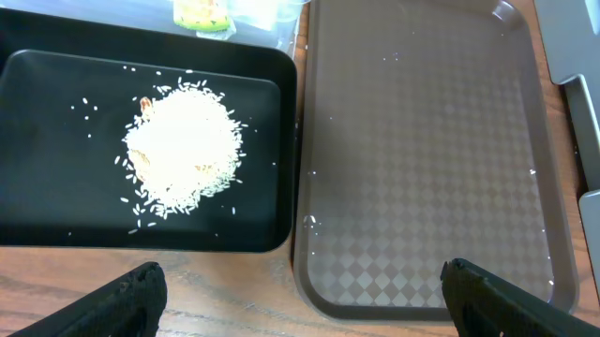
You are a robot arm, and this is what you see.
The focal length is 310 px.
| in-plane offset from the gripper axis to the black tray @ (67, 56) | Left by 22.1 cm and up by 4.3 cm. |
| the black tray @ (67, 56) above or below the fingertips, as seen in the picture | Above. |
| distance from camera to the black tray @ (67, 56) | 28.4 cm. |
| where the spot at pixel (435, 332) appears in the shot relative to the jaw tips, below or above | Below. |
